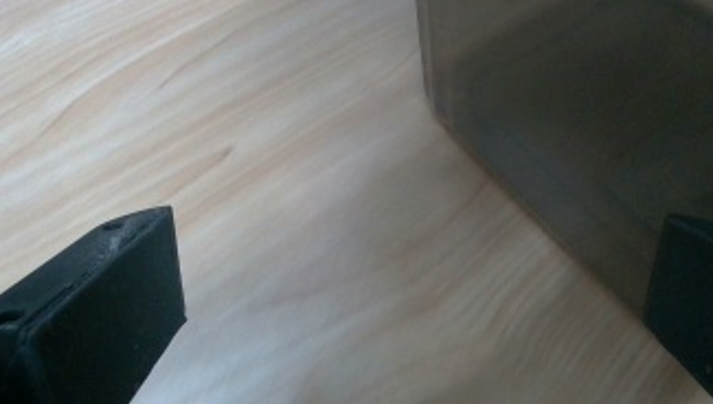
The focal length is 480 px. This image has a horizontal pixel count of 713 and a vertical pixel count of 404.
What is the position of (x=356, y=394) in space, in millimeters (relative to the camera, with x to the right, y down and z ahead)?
(0, 52, 129)

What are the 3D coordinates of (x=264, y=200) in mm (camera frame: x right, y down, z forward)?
(-31, 0, 163)

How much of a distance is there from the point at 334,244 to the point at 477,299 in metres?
0.047

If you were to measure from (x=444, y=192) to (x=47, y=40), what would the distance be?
0.191 meters

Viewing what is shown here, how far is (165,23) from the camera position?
0.709ft

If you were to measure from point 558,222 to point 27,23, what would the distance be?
24.6 centimetres

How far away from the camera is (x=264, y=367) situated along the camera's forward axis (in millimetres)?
135

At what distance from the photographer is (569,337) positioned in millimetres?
131

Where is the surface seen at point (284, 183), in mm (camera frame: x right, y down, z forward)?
(-25, -6, 166)

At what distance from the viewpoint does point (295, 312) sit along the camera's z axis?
142 mm

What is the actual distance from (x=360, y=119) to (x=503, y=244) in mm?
69

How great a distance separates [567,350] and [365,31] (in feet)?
0.475

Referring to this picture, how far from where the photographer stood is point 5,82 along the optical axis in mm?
205

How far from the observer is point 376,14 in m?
0.207

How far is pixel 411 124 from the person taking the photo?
0.175 m

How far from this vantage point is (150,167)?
0.575 feet

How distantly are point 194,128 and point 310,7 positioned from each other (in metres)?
0.077

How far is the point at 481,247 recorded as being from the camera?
148 mm

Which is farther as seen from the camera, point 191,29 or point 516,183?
point 191,29

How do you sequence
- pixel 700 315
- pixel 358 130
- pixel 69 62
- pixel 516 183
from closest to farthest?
pixel 700 315 → pixel 516 183 → pixel 358 130 → pixel 69 62

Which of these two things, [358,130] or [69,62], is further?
[69,62]

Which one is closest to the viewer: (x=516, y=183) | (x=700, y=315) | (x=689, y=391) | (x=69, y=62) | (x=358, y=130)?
(x=700, y=315)

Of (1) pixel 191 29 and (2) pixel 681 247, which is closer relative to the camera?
(2) pixel 681 247
